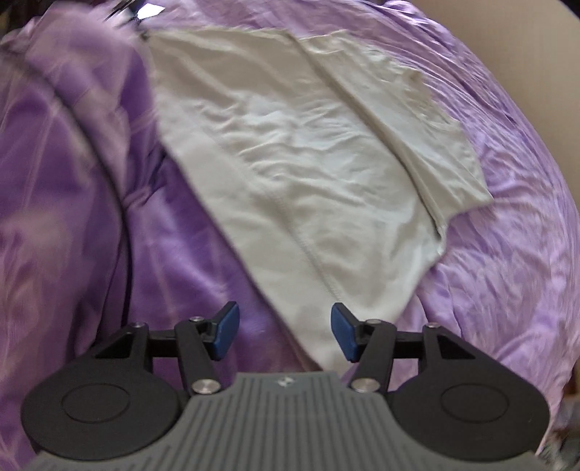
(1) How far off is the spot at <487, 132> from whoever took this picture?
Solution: approximately 55.0 centimeters
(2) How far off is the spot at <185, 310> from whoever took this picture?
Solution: approximately 16.7 centimeters
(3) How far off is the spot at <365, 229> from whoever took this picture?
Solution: approximately 25.8 centimeters
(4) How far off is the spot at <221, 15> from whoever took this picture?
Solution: approximately 39.7 centimeters
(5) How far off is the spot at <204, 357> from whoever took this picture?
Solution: approximately 7.0 centimeters
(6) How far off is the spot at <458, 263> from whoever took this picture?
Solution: approximately 36.0 centimeters
